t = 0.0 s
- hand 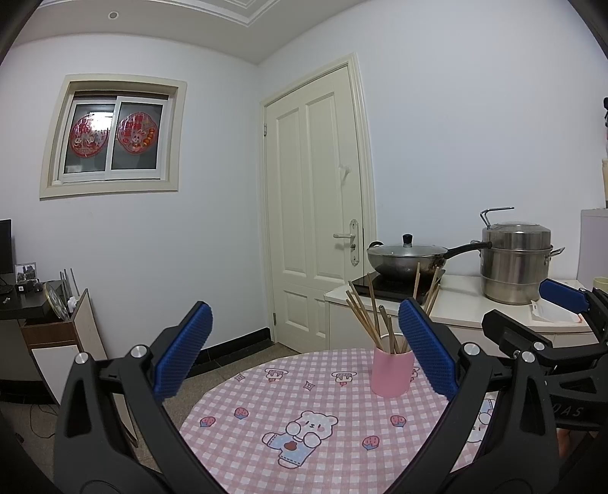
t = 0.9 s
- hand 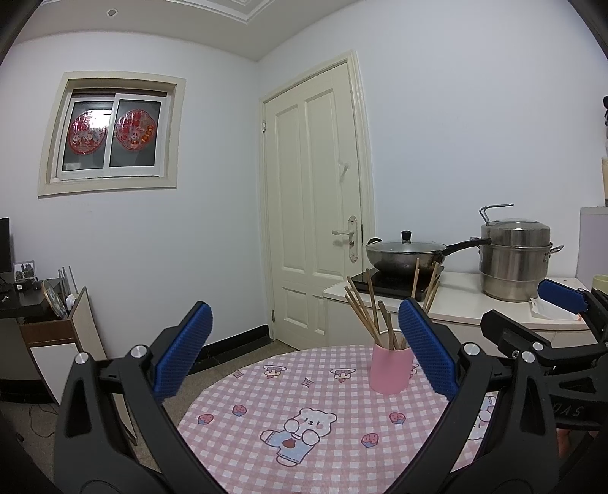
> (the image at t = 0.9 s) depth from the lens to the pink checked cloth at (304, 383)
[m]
0.411 metres.
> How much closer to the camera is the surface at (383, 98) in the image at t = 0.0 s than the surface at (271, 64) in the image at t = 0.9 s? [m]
0.574 metres.
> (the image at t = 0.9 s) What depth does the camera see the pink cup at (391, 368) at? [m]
0.345 metres.
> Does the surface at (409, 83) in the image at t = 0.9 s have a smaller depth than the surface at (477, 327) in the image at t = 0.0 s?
No.
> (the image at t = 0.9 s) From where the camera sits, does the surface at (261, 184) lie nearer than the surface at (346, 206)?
No.
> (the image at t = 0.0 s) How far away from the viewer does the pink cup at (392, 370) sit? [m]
0.344 metres.
